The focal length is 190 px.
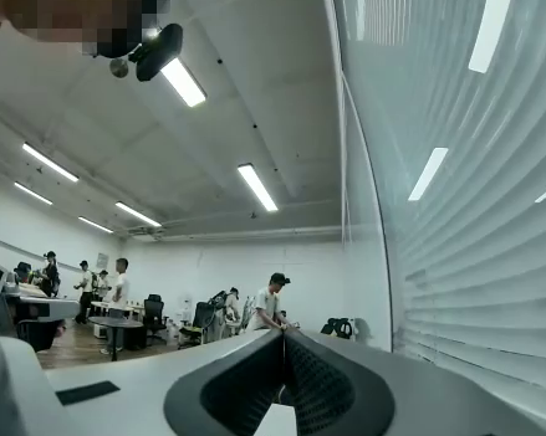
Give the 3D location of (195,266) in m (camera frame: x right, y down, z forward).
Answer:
(-2.079, 1.261, 4.751)

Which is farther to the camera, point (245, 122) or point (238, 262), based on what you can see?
point (238, 262)

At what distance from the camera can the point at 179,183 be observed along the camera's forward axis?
402.9 cm

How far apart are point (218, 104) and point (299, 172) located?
5.782 ft

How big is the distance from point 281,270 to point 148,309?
11.095 ft

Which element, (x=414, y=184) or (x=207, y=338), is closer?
(x=414, y=184)

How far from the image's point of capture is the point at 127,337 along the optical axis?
112.07 inches

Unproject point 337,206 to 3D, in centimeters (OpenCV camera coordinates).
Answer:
(138.5, -25.9, 391.0)

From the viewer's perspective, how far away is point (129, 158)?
3257 mm

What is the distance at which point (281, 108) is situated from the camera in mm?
2342

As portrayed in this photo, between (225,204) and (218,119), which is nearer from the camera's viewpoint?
(218,119)

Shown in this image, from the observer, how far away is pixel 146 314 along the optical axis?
3.696 meters

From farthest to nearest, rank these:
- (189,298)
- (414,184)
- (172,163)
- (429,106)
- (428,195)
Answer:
(189,298), (172,163), (414,184), (428,195), (429,106)

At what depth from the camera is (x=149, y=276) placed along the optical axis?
4998 mm

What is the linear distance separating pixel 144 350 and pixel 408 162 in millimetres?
4847

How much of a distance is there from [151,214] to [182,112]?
3.881 m

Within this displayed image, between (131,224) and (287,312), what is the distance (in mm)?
5345

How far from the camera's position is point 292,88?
2.061 m

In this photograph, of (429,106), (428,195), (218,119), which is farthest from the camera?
(218,119)

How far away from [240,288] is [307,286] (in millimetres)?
1563

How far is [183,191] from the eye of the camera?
170.25 inches

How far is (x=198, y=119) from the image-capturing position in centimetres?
264.4

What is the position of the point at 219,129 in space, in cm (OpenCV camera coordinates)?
(-84.1, -139.1, 282.0)
